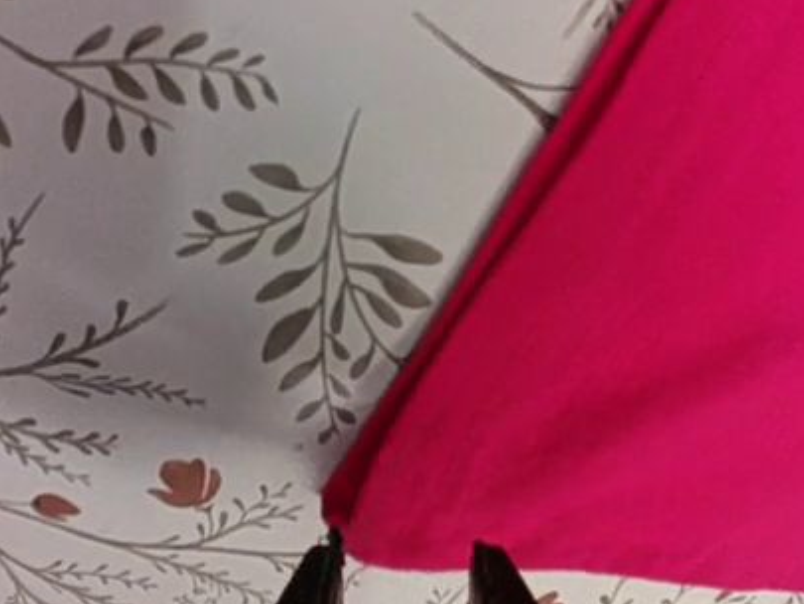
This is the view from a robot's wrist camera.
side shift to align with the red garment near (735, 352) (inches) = right 2.8
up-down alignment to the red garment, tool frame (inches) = up 0.3
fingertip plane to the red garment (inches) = 1.8
